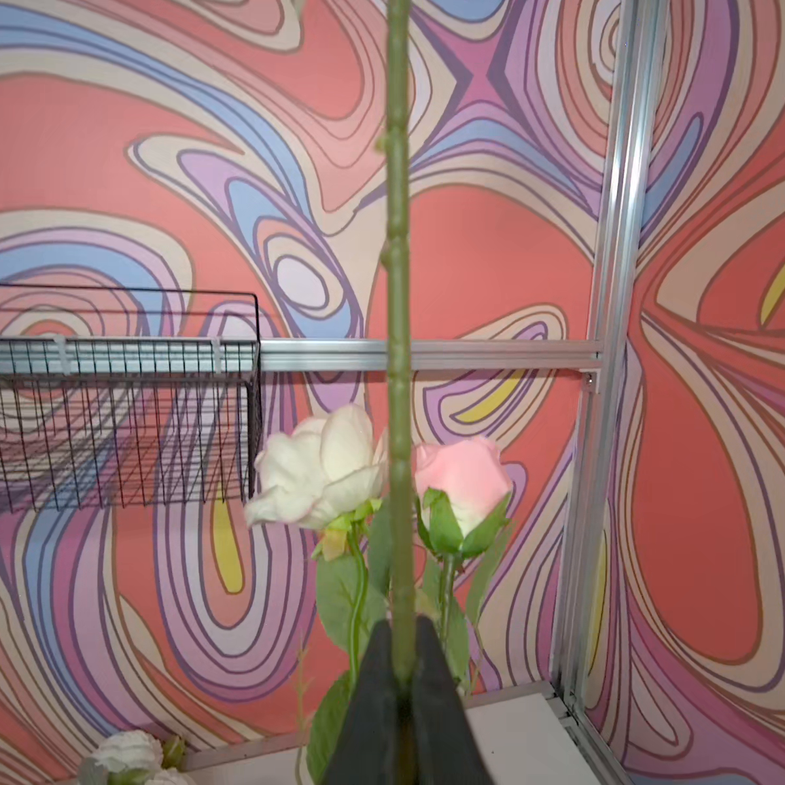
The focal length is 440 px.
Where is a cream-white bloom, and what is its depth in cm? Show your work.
Position in the image: (324, 467)
Opposite edges: (244, 508), (374, 444)
Span in the image = sqrt((374 - 244)^2 + (508 - 444)^2) = 145 px
True span ≈ 7.3 cm
Depth = focal length * true span / span in the image = 440 * 7.3 / 145 = 22.2 cm
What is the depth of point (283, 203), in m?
0.472
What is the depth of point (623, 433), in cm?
54.9
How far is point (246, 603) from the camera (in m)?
0.534
